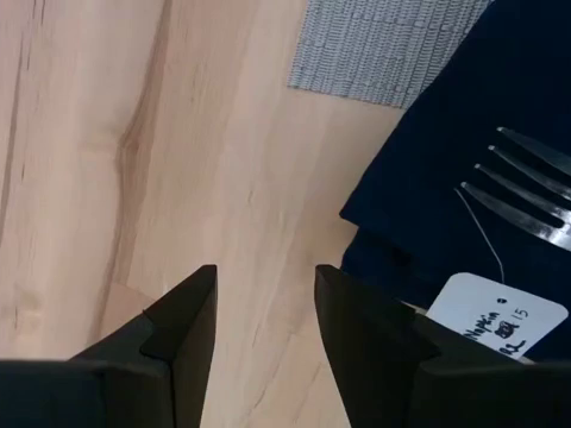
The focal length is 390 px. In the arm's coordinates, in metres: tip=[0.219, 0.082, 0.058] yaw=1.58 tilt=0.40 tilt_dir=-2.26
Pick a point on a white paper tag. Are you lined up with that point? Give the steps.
White paper tag: pixel (497, 312)
Spot straight below the gripper: (303, 246)
Gap right in the image ≈ 0.071 m
Gap up in the image ≈ -0.017 m
Image right, in the arm's axes = (cos(yaw), sin(yaw)) = (cos(1.58), sin(1.58)) = (-0.009, 1.000)
Image up, in the arm's axes = (-sin(yaw), cos(yaw)) = (-1.000, -0.009)
Move = gap right * image right + gap up * image up = 0.071 * (-0.009, 1.000) + (-0.017) * (-1.000, -0.009) = (0.016, 0.071) m
New position = tip + move = (0.219, 0.082) + (0.016, 0.071) = (0.235, 0.153) m
Length of the move = sqrt(0.016^2 + 0.071^2) = 0.073 m
Lined up (within 0.02 m)? 0.073 >= 0.02, so no
